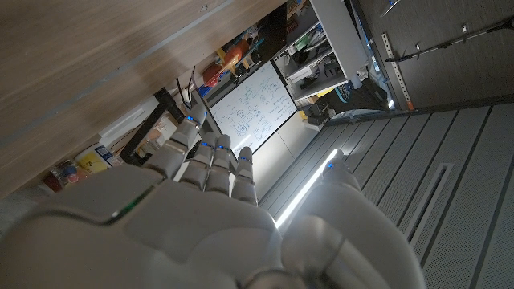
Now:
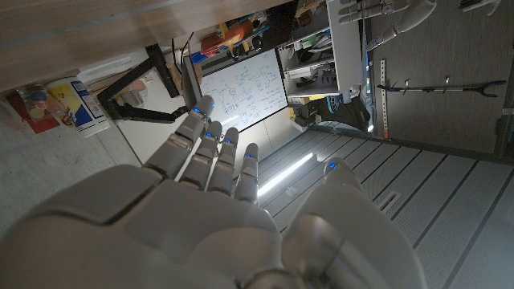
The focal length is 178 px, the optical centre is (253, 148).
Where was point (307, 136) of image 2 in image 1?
[325, 134]
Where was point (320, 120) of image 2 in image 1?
[334, 114]
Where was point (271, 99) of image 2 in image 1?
[279, 108]
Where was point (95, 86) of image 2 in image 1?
[117, 146]
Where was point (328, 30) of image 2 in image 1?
[318, 25]
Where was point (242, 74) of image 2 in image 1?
[245, 94]
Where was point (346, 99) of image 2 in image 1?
[356, 84]
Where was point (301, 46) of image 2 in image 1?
[296, 49]
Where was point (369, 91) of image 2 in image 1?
[378, 69]
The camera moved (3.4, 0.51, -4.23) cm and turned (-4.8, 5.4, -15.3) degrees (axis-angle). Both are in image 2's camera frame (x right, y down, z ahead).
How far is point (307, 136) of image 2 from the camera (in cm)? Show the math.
In image 1: (325, 134)
Lens distortion: small
Without the rotation = (325, 134) rotated by (4.8, -5.4, 15.3) degrees = (310, 137)
Shift in x = 310 − 307 = 3 px, too small to triangulate
Depth by eye ≈ 311.6 cm
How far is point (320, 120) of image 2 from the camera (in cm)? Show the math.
In image 1: (334, 114)
Lens distortion: small
Without the rotation = (334, 114) rotated by (4.8, -5.4, 15.3) degrees = (323, 120)
Shift in x = 323 − 320 = 3 px, too small to triangulate
Depth by eye ≈ 282.6 cm
